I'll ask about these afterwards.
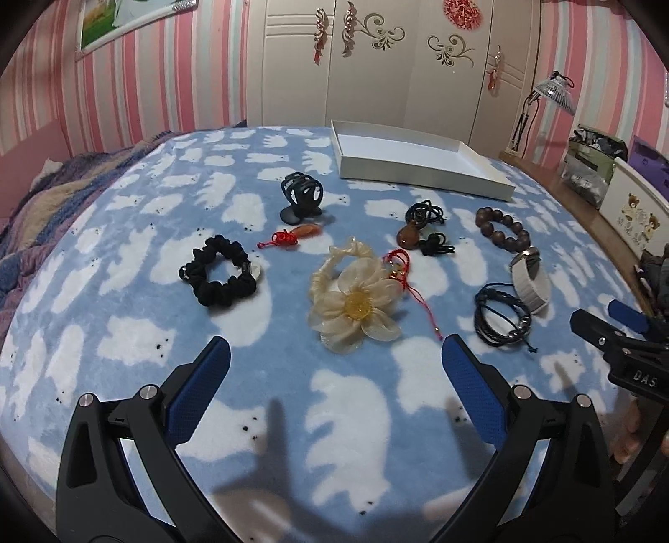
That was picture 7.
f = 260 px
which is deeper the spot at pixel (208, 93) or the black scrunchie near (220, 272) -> The spot at pixel (208, 93).
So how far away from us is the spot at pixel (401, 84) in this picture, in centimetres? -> Roughly 101.7 centimeters.
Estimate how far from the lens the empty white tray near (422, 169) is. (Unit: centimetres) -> Roughly 35.7 centimeters.
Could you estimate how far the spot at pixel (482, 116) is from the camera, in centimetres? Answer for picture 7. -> Roughly 108.8 centimeters.
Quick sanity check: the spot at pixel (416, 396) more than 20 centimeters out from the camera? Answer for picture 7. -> Nope.
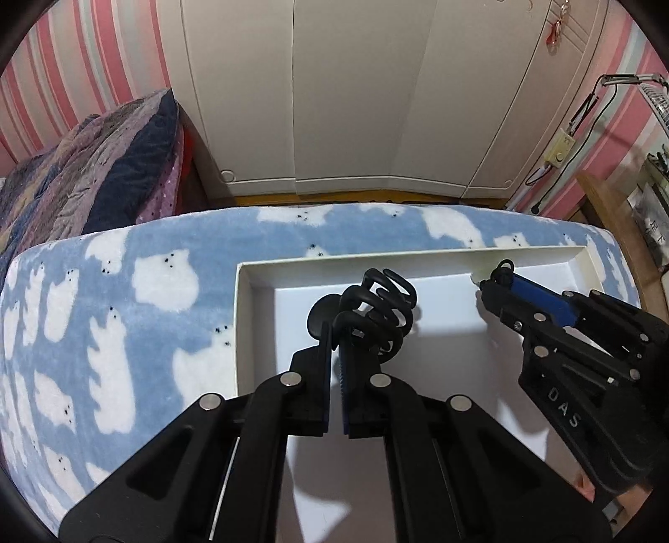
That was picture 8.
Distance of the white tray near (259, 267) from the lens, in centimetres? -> Roughly 13.7 centimeters.
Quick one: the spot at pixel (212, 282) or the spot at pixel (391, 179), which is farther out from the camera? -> The spot at pixel (391, 179).
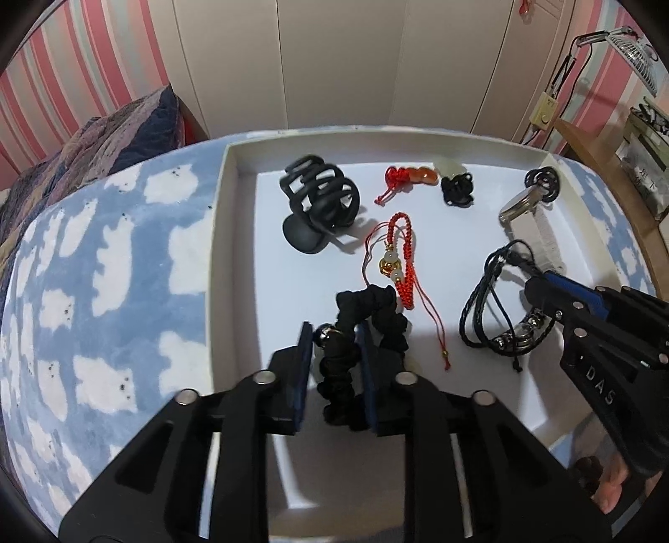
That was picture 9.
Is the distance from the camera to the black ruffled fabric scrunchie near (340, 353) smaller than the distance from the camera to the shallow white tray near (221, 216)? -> Yep.
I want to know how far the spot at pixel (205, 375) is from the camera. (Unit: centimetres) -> Roughly 12.8 centimeters.
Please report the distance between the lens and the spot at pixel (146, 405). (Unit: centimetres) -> Roughly 11.4 centimeters.
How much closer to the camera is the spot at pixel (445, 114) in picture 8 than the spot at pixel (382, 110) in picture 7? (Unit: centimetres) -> 35.0 centimeters.
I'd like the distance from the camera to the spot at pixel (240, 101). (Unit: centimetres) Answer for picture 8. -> Roughly 67.0 centimeters.
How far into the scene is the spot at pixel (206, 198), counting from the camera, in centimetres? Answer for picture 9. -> Roughly 18.4 centimeters.
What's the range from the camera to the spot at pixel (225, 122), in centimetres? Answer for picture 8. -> Roughly 72.8 centimeters.
